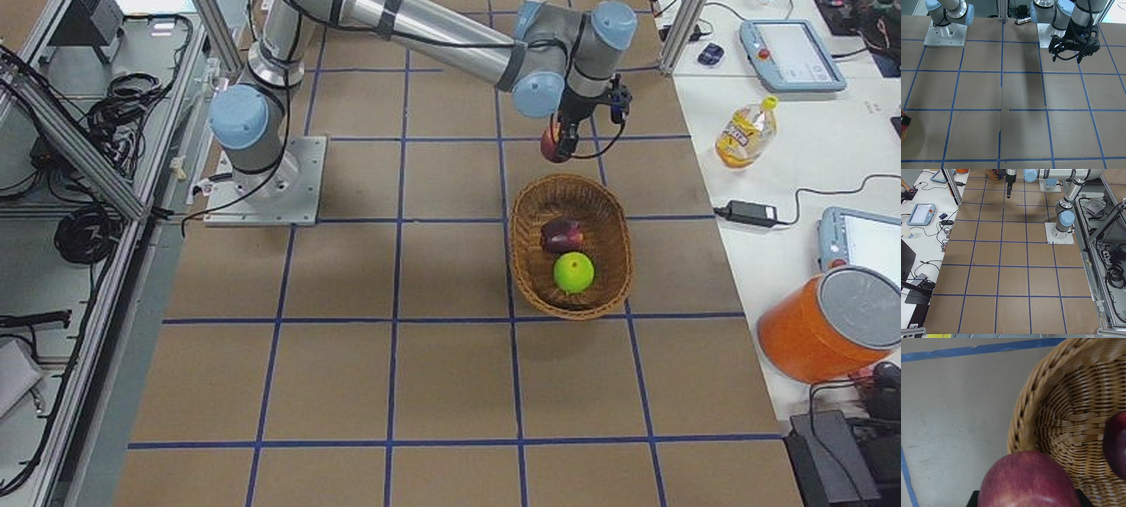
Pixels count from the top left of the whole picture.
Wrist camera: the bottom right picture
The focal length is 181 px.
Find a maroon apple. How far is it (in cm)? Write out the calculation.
Position in the image: (1122, 446)
Edge pixels: (1119, 413), (1119, 477)
Size in the image = 477 - 413 = 64 px
Real size: about 7.7 cm
Depth = focal length * real size / size in the image = 181 * 7.7 / 64 = 21.8 cm
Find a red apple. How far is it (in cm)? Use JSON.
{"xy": [1030, 490], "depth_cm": 10.4}
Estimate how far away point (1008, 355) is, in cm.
23.0
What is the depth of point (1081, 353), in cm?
18.6
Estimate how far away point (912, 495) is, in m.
0.28
